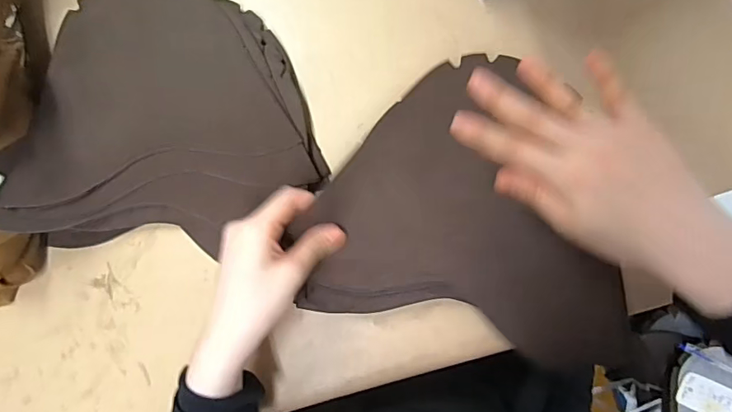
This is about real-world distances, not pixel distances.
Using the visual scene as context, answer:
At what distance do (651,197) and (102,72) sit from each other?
447 millimetres

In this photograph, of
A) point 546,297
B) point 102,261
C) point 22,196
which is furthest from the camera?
point 102,261

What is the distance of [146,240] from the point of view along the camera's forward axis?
441 millimetres

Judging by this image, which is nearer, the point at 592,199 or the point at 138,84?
the point at 592,199

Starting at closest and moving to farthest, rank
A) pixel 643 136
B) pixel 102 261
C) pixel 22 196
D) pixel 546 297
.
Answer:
pixel 643 136
pixel 546 297
pixel 22 196
pixel 102 261

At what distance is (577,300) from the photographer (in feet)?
1.155

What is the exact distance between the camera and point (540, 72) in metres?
0.308

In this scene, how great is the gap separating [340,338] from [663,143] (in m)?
0.281

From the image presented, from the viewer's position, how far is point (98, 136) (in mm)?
425

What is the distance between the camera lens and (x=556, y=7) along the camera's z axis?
41.5 cm

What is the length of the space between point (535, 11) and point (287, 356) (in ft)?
1.218

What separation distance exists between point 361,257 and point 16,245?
0.301 metres

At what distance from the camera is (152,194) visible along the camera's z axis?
43.2 centimetres

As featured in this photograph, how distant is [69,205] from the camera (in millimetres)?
412

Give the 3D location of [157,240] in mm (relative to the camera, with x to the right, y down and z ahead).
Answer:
(-193, 32, 441)

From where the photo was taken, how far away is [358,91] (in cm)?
43.8

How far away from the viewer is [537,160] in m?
0.306

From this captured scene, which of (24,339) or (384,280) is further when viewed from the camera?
(24,339)

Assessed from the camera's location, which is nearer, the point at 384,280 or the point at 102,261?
the point at 384,280

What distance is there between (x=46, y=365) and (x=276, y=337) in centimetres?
21.3

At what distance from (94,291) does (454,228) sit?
0.329m

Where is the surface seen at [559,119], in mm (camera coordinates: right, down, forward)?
(124, -56, 305)

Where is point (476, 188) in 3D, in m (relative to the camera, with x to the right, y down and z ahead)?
(0.085, -0.014, 0.371)
